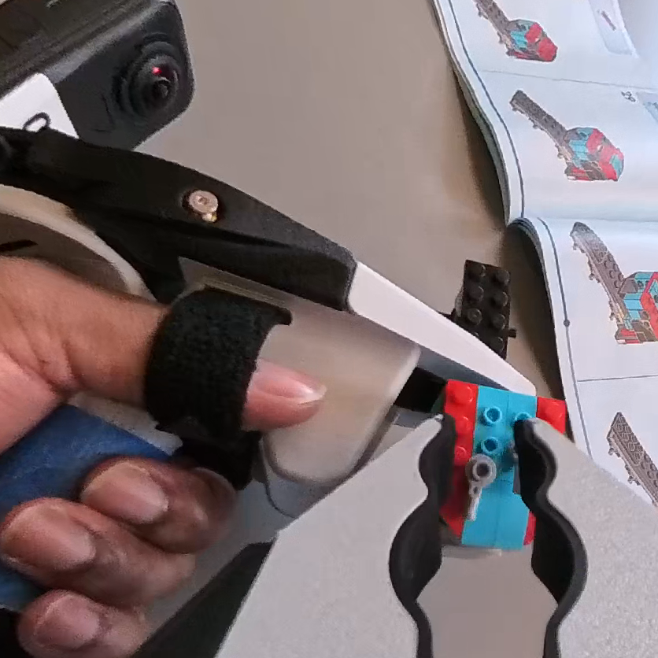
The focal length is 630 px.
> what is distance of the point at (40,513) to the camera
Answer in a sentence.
The depth is 150 mm.
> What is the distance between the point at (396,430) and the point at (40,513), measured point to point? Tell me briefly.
Approximately 142 mm.
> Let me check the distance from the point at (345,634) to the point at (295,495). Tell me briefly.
About 103 mm apart.
